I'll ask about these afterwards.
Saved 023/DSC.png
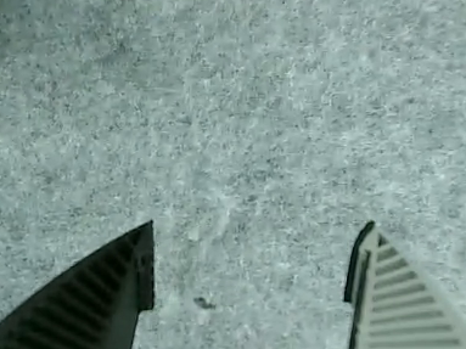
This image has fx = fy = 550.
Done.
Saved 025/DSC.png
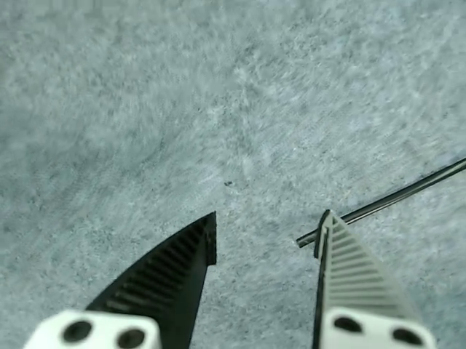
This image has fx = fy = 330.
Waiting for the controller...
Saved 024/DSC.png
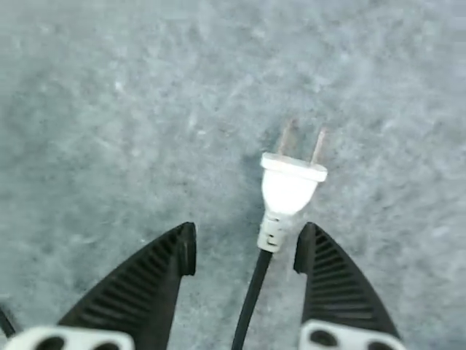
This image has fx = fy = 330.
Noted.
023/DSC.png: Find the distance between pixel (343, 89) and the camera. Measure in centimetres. 17 cm
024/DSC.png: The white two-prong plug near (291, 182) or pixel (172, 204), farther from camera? pixel (172, 204)
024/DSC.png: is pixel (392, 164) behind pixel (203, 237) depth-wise no
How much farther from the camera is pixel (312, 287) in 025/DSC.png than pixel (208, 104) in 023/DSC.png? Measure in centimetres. 4 cm
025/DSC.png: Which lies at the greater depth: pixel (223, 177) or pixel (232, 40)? pixel (223, 177)
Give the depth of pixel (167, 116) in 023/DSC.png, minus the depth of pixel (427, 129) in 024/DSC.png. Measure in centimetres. 5 cm
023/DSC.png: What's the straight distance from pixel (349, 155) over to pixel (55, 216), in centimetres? 10 cm
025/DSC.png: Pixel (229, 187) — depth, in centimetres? 18 cm
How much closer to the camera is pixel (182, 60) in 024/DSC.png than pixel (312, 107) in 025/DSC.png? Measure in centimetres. 3 cm
